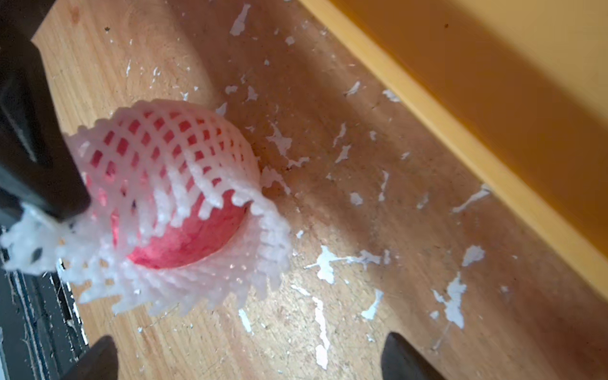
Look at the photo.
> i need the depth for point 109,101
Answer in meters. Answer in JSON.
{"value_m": 0.227}
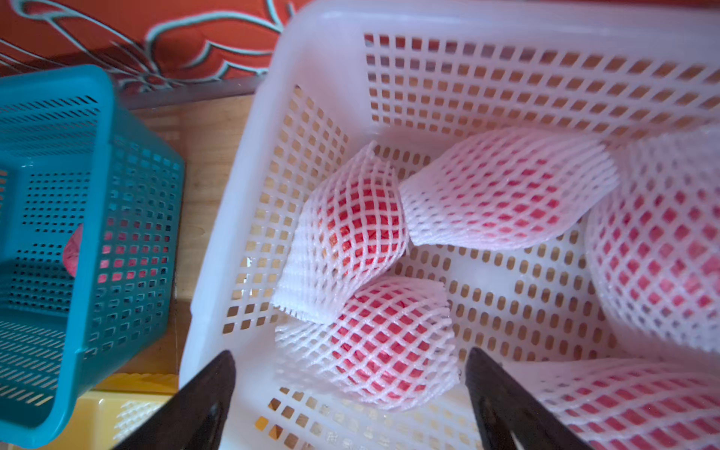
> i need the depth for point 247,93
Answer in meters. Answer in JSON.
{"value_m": 0.307}
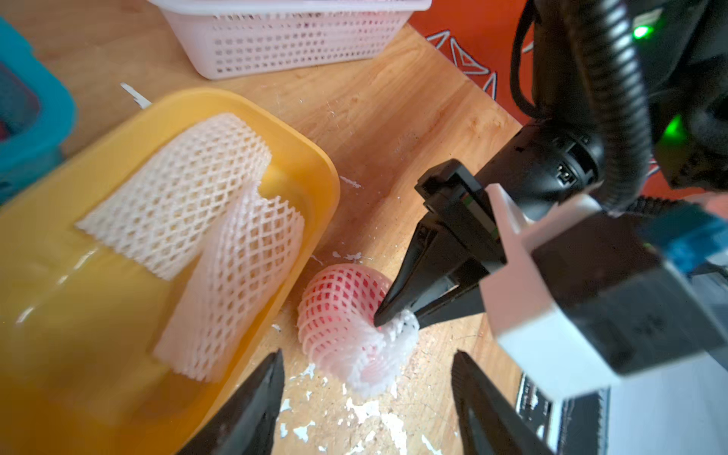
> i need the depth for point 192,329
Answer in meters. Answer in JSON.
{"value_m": 0.177}
